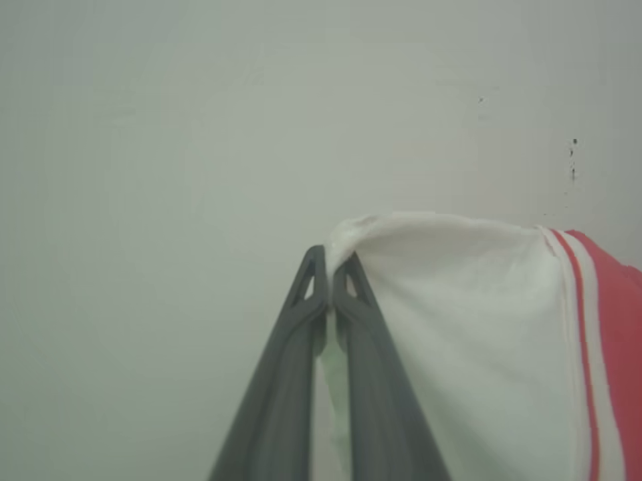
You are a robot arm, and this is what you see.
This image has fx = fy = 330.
Q1. Let me know whether the plain pale wall near x=122, y=133 is farther from the camera than 7.6 in.
A1. Yes

Q2. When you look at this picture and think about how far things are from the camera, which would you say is nearer, the surface at x=224, y=117 or the surface at x=130, y=244? Tell me briefly.
A2. Should be the surface at x=130, y=244.

Q3. Compare the depth of the surface at x=410, y=113 and the surface at x=93, y=346; which is closer to the camera? Tell me briefly.
A3. Pretty sure it's the surface at x=93, y=346.

Q4. Say how far the surface at x=224, y=117 is from the plain pale wall near x=122, y=133. Answer in inches. Tell me briefly.
A4. Close to 4.2 in.

Q5. please estimate depth for the surface at x=218, y=382
Answer in inches. Tell me briefly.
A5. The camera is 12.5 in from the surface at x=218, y=382.

